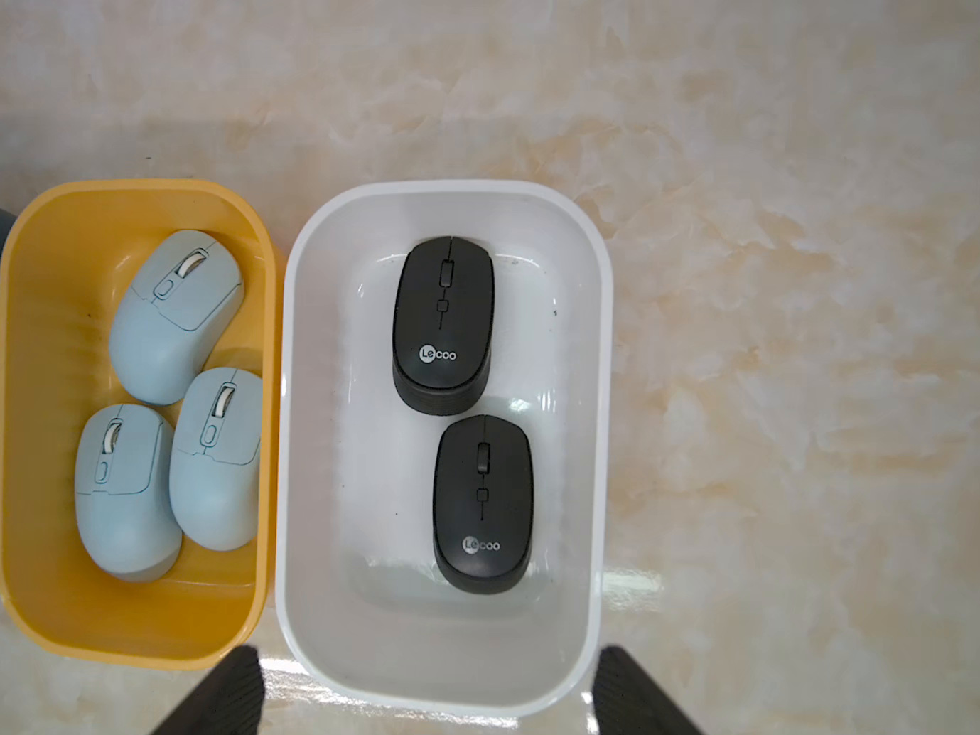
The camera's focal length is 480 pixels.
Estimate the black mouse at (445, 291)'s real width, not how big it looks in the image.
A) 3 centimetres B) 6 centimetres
B)

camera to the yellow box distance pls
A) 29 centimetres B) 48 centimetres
A)

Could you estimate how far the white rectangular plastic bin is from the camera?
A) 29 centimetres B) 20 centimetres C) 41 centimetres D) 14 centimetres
A)

